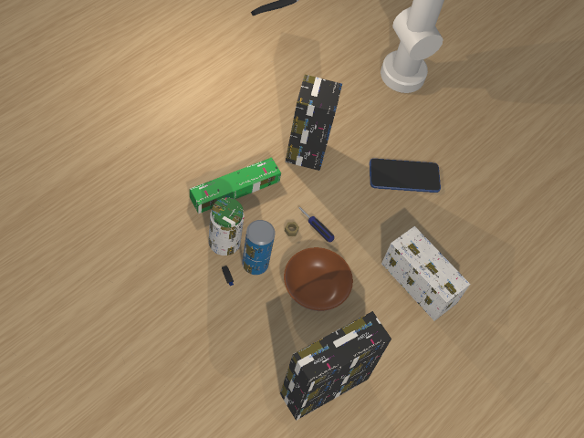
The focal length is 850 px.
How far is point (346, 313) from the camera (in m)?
1.651
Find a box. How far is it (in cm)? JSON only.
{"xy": [312, 121], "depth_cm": 167.0}
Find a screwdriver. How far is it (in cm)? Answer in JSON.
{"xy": [319, 227], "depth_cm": 171.9}
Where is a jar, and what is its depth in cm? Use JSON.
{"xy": [225, 226], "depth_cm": 158.0}
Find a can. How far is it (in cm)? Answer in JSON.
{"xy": [258, 246], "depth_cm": 156.3}
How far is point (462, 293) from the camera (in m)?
1.631
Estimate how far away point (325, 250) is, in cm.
167.1
